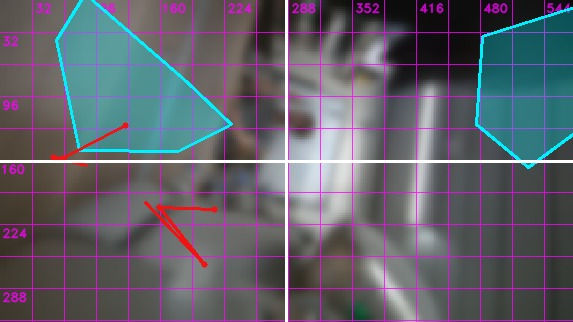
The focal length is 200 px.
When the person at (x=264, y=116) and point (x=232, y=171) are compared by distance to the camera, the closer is the person at (x=264, y=116).
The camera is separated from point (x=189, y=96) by 0.27 m.
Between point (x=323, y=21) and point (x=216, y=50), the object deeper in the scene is point (x=323, y=21).
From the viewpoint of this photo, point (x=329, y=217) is 2.14 m away.
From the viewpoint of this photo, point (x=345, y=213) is 2.18 m away.
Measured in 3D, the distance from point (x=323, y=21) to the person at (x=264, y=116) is 1.66 m.
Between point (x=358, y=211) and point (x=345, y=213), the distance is 0.16 m.
